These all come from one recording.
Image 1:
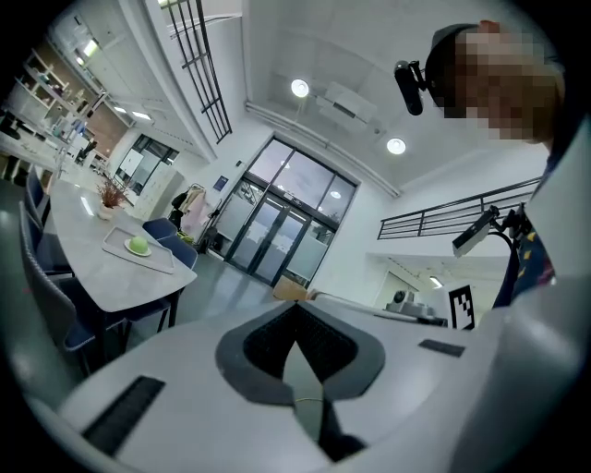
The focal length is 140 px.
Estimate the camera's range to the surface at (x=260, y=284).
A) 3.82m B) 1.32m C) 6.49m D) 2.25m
A) 3.82m
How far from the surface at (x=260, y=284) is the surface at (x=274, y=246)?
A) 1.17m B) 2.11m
A) 1.17m
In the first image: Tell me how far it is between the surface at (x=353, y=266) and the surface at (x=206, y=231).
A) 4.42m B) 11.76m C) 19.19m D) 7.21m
A) 4.42m
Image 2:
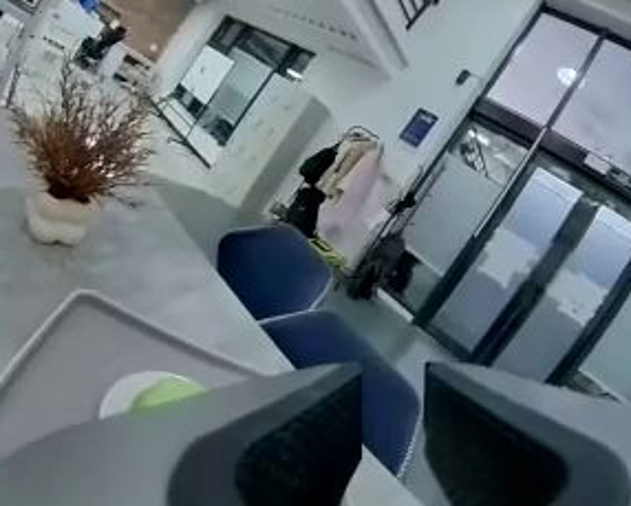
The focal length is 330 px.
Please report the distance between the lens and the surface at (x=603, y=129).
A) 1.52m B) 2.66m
B) 2.66m
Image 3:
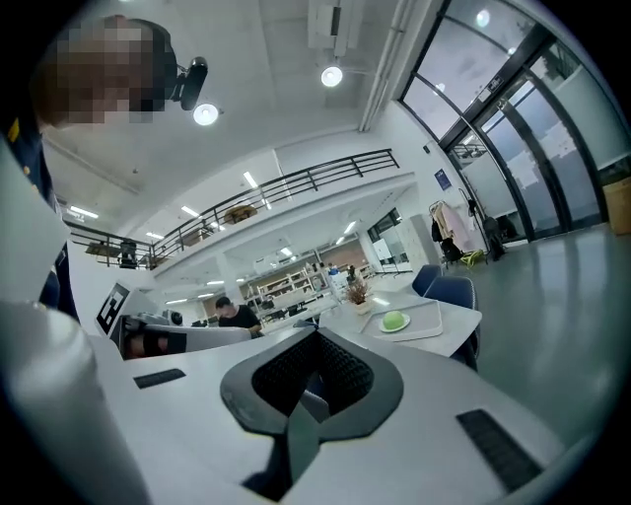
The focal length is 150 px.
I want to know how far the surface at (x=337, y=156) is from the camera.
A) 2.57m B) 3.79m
B) 3.79m
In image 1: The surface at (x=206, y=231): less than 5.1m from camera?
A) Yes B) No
A) Yes
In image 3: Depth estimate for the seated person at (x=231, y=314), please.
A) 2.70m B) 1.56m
B) 1.56m
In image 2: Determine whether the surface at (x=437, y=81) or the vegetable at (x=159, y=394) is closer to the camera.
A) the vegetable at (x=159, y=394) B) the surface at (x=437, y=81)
A) the vegetable at (x=159, y=394)
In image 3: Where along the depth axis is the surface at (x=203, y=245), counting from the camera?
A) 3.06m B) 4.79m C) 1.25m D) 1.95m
A) 3.06m
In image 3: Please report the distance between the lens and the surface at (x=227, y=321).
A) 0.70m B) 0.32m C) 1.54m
C) 1.54m
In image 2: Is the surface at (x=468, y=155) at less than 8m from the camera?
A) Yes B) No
A) Yes
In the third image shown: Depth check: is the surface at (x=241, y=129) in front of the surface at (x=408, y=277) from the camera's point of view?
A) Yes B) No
A) Yes
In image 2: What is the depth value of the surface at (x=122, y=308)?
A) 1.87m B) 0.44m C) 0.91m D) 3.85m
B) 0.44m
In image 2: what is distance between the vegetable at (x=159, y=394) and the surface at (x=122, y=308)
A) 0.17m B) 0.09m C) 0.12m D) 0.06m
A) 0.17m
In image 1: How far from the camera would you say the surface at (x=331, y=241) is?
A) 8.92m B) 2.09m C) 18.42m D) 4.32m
D) 4.32m
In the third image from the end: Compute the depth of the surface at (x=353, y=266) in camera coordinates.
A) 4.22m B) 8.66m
A) 4.22m
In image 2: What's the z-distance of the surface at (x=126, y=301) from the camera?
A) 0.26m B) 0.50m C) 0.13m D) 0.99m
B) 0.50m
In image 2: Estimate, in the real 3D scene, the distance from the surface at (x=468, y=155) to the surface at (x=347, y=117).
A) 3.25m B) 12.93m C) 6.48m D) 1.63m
D) 1.63m
